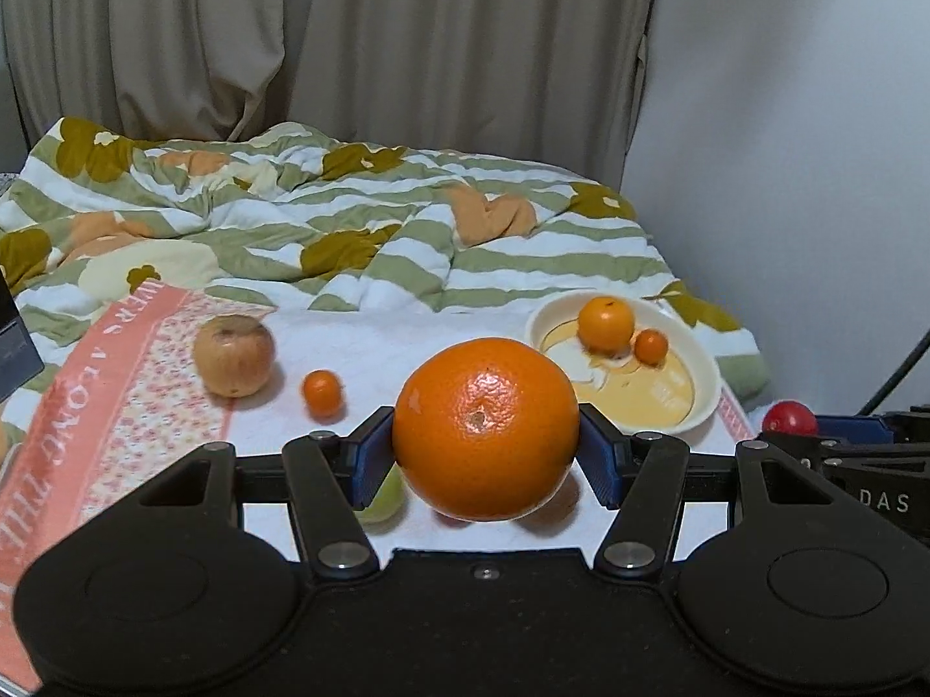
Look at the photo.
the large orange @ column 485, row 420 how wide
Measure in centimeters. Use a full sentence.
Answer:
The true width of the large orange @ column 485, row 420 is 5.3 cm.
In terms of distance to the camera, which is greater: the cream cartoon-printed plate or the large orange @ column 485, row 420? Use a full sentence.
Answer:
Looking at the cream cartoon-printed plate and the large orange @ column 485, row 420, the one further back is the cream cartoon-printed plate.
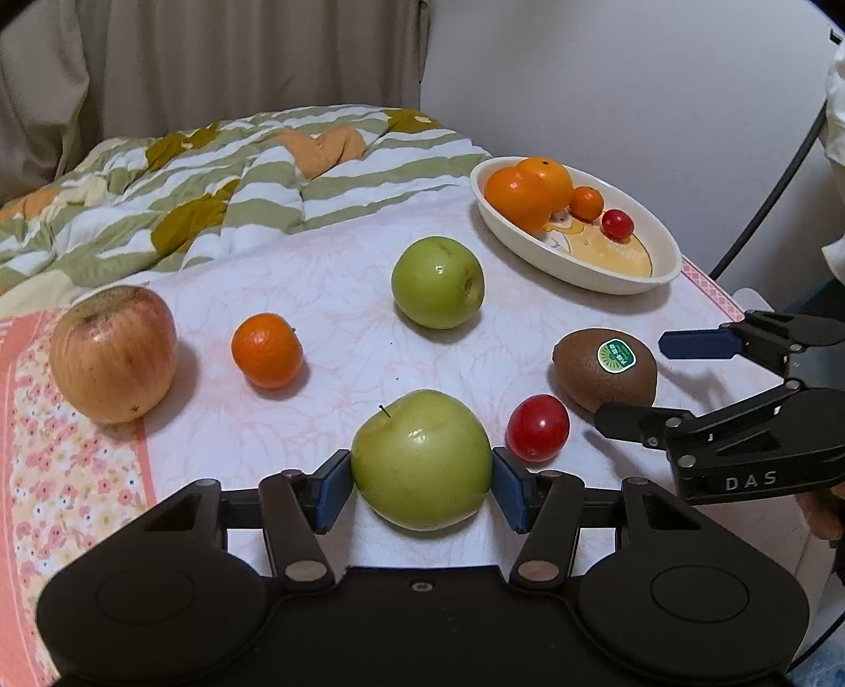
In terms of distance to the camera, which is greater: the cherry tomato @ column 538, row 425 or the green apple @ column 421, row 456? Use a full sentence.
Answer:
Looking at the cherry tomato @ column 538, row 425 and the green apple @ column 421, row 456, the one further back is the cherry tomato.
